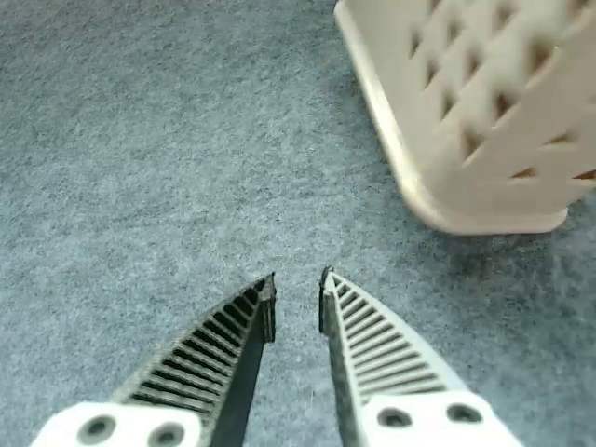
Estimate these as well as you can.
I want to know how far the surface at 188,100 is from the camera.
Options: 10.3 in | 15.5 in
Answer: 10.3 in
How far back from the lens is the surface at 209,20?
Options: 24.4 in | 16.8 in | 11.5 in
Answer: 11.5 in
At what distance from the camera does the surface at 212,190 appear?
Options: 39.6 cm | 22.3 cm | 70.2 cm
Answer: 22.3 cm
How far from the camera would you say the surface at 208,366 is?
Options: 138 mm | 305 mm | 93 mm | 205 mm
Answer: 93 mm
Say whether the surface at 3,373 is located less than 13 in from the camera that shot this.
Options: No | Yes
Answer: Yes
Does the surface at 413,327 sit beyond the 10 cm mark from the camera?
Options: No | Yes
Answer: Yes
